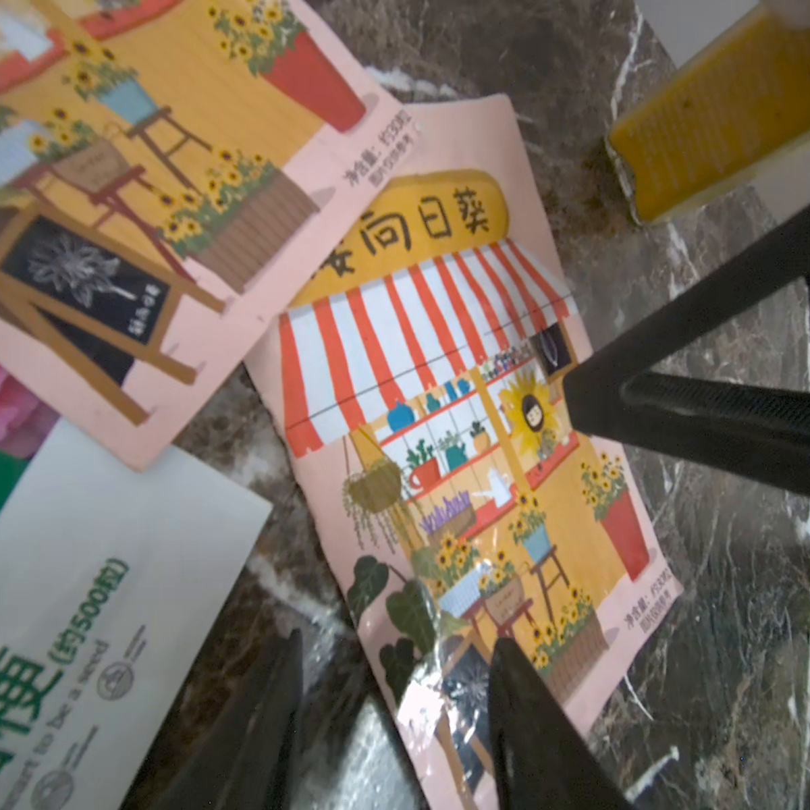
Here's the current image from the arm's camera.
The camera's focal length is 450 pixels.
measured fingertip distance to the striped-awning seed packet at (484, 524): 4.3 cm
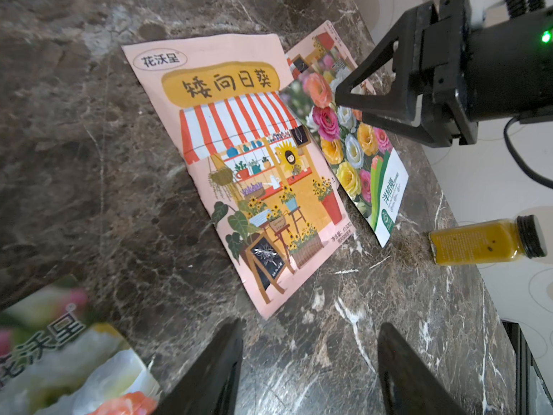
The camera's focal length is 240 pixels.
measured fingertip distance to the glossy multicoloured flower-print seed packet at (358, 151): 19.5 cm
